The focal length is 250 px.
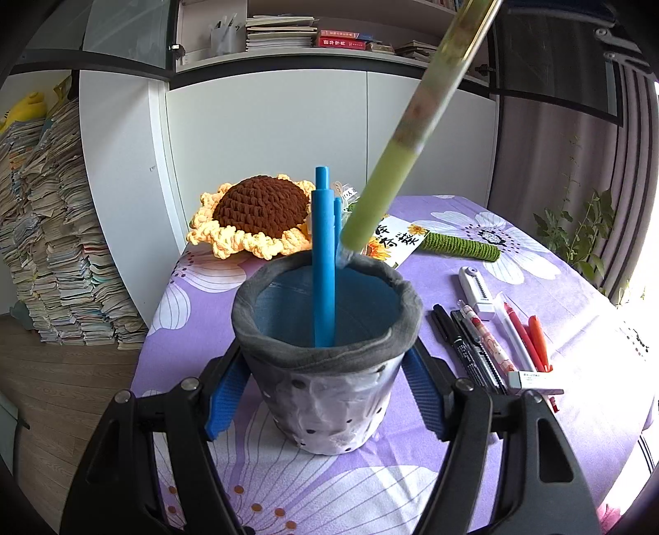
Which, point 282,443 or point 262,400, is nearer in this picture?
point 282,443

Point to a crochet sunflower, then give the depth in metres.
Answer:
(254,212), 0.281 metres

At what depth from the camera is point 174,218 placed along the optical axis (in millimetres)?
559

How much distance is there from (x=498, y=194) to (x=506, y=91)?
421mm

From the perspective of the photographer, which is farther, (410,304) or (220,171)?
(220,171)

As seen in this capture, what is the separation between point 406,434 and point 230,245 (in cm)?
24.3

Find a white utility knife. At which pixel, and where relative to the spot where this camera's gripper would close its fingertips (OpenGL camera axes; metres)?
(478,293), offset (0.148, 0.010, -0.092)

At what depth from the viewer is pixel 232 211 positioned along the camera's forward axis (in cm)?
28.6

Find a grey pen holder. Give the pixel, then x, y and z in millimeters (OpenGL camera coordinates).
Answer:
(330,394), at (0, -40, -74)

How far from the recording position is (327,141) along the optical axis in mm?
601

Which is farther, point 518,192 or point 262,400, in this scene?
point 518,192

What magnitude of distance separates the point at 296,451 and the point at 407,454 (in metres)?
0.07

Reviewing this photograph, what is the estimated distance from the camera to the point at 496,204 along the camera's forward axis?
84.0 cm

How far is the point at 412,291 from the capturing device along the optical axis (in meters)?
0.10

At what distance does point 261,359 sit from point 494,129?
1.02m

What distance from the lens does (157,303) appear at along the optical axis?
64.3cm

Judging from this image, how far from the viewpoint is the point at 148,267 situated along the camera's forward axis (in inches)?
22.69

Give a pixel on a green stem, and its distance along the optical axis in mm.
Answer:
[457, 244], 297 mm

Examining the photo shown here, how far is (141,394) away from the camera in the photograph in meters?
0.14

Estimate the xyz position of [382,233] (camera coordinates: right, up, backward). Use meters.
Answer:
(0.061, 0.042, -0.295)

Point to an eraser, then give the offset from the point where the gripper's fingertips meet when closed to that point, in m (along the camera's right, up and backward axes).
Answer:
(535,380), offset (0.149, -0.046, 0.006)

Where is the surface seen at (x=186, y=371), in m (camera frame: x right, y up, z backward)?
(-0.116, -0.083, -0.167)

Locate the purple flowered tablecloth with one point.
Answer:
(288, 485)
